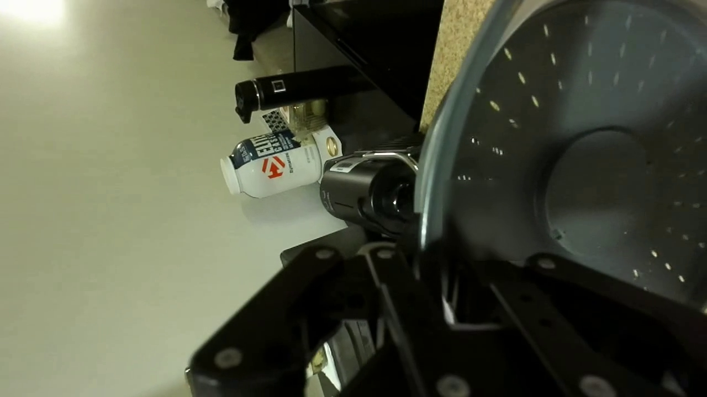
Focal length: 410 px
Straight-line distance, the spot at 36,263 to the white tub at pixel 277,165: 0.66m.
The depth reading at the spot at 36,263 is 1.04m.
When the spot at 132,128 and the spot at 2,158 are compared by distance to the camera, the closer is the spot at 2,158.
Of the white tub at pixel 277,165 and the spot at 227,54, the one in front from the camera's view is the white tub at pixel 277,165.
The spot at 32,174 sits 1.24m from the camera.
